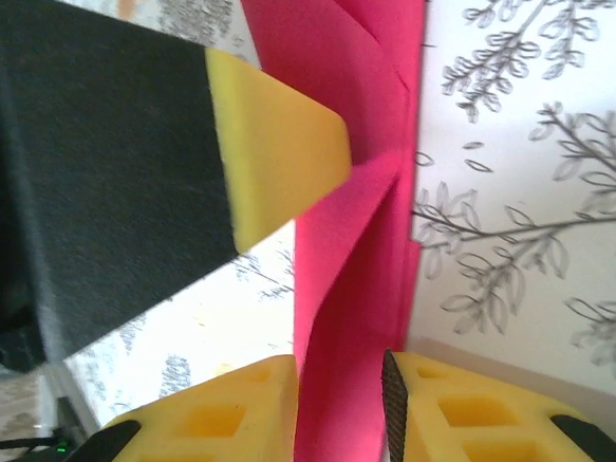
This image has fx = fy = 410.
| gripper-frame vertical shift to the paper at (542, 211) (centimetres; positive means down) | -4 |
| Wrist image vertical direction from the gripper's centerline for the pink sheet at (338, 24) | up |
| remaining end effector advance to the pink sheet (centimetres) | 5 |
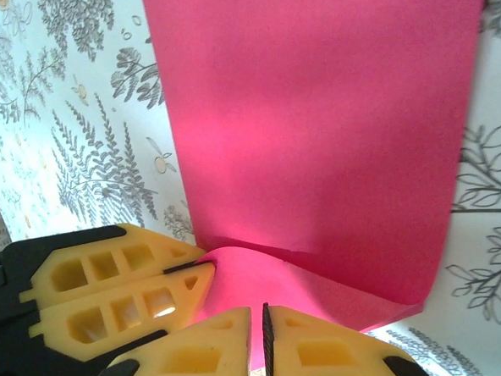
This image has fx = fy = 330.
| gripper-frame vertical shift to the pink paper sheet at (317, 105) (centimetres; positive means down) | -6 |
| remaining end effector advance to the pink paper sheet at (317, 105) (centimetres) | 2 |
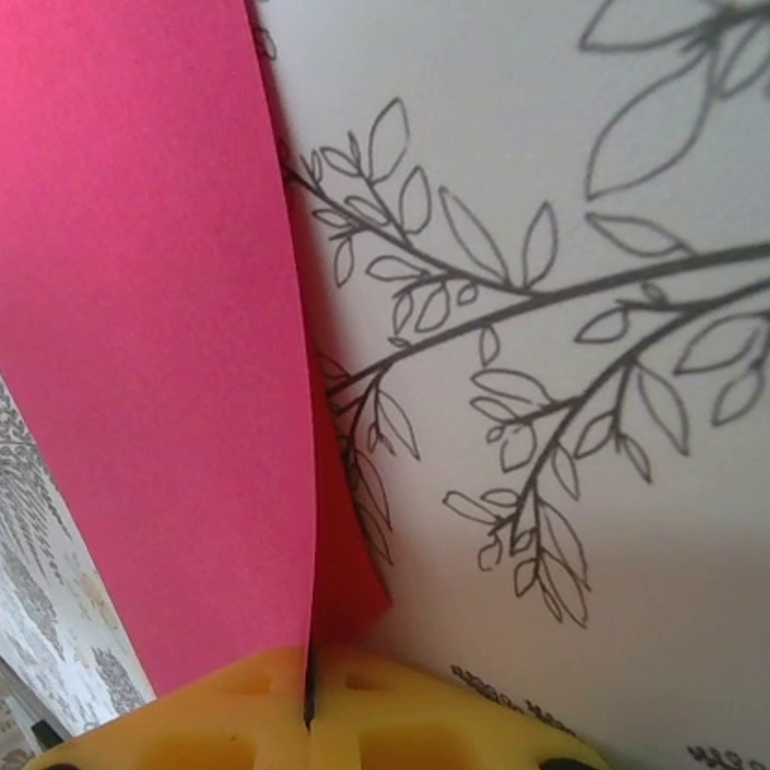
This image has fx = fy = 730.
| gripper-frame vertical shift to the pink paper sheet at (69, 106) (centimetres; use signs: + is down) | -7 |
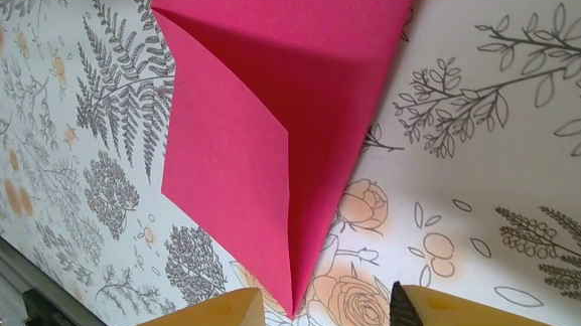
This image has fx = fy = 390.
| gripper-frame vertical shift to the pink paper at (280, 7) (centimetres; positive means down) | -6 |
